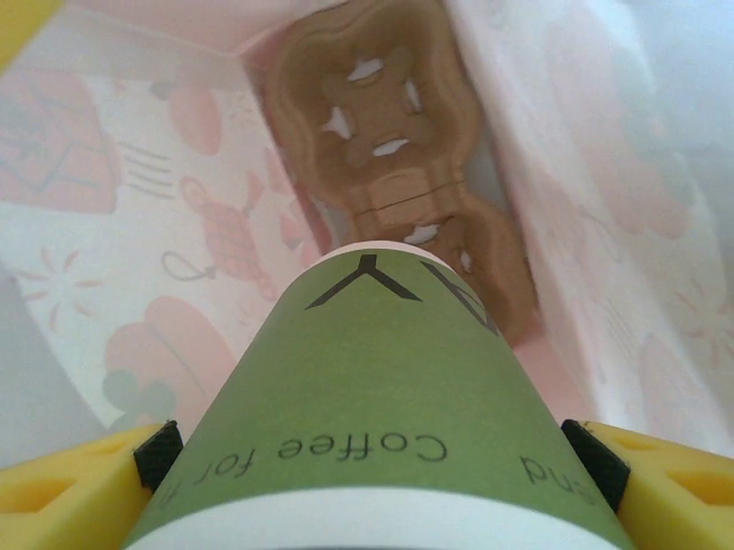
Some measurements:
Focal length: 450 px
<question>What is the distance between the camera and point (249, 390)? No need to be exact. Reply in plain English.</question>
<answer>The z-distance from the camera to point (249, 390) is 7 cm.</answer>
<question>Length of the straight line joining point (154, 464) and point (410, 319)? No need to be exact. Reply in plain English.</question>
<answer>distance from point (154, 464) to point (410, 319) is roughly 5 cm</answer>
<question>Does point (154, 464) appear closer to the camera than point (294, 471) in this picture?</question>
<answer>No</answer>
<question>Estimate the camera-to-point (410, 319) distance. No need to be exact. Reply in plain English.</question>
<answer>In this image, the depth of point (410, 319) is roughly 8 cm.</answer>
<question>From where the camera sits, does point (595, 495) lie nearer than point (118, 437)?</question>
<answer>Yes</answer>
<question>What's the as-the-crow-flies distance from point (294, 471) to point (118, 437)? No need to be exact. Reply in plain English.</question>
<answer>Between point (294, 471) and point (118, 437), the distance is 5 cm.</answer>
